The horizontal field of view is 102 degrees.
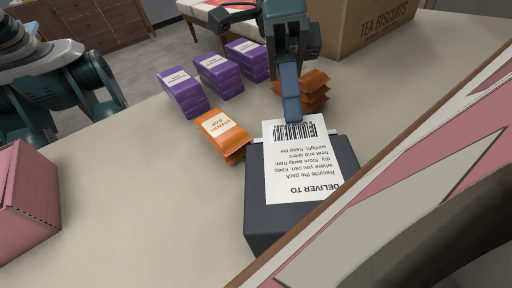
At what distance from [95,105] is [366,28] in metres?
0.838

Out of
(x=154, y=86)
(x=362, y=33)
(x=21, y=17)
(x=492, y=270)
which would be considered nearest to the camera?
(x=492, y=270)

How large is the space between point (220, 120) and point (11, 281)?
0.334 m

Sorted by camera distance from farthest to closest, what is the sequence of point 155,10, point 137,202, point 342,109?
point 155,10
point 342,109
point 137,202

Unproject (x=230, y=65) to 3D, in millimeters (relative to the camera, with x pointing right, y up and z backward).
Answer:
(-52, 161, -429)

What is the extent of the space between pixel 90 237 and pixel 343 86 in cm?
49.6

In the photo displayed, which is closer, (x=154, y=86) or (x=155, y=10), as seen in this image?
(x=154, y=86)

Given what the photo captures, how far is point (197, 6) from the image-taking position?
2.255 meters

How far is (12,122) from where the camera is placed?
697 mm

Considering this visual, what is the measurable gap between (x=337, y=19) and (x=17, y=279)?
665 millimetres

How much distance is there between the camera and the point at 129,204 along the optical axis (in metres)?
0.311

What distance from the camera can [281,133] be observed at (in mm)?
254

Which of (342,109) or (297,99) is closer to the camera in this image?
(297,99)

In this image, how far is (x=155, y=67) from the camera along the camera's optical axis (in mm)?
2609

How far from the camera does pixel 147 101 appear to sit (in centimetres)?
51.1

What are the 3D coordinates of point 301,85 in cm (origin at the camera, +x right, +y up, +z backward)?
(7.8, 10.0, -35.7)

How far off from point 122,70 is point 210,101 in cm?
289.2

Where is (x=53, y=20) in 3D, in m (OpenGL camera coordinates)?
(-2.626, 1.602, -2.714)

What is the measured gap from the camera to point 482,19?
53.9 cm

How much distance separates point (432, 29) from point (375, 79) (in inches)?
11.39

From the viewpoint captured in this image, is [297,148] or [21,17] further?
[21,17]

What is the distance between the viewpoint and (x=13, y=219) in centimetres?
25.4

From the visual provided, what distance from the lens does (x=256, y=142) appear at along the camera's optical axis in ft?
0.835
